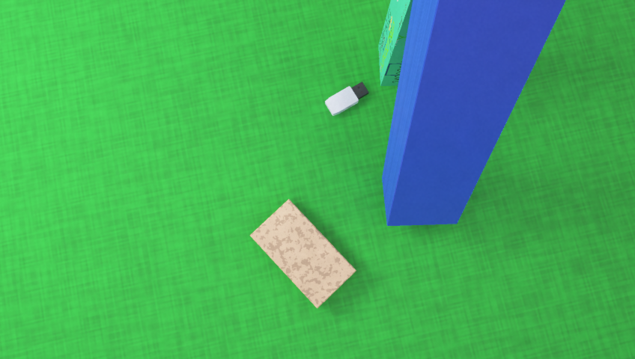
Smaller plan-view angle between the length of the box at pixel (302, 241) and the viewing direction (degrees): 41
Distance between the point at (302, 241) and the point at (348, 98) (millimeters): 135
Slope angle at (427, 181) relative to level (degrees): 68
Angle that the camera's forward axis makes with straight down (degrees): 9
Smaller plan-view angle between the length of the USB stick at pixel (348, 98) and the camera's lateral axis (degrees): 31
